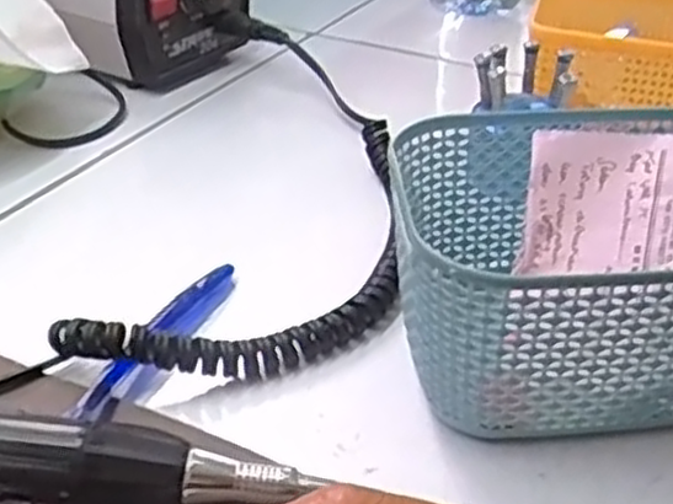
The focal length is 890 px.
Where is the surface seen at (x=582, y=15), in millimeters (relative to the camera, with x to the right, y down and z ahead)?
(178, -171, 627)

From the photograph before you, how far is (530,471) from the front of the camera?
1.026 feet

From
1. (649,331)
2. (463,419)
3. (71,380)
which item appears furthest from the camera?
(71,380)

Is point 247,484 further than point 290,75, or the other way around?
point 290,75

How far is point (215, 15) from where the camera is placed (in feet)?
2.03

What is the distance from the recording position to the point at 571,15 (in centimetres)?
63.0

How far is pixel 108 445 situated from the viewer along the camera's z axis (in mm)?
290

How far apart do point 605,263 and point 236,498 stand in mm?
160

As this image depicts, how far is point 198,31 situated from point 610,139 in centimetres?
34.2

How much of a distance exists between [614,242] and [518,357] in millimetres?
71

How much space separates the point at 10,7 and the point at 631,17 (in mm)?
406

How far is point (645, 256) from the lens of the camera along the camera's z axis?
1.048 ft

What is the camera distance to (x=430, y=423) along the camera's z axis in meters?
0.33

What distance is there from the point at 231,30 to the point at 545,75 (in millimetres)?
224

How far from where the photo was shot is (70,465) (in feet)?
0.93

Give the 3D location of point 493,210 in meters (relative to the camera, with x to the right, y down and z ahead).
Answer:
(0.070, -0.018, 0.389)

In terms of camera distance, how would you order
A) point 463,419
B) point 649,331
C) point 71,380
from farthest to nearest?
point 71,380
point 463,419
point 649,331

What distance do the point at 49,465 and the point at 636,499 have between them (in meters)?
0.20

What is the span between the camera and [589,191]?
1.120ft

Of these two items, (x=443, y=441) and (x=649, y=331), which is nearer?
(x=649, y=331)

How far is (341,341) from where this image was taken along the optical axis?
1.216 ft

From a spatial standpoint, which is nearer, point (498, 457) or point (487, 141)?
point (498, 457)

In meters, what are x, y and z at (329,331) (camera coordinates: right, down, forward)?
(-0.003, 0.033, 0.368)
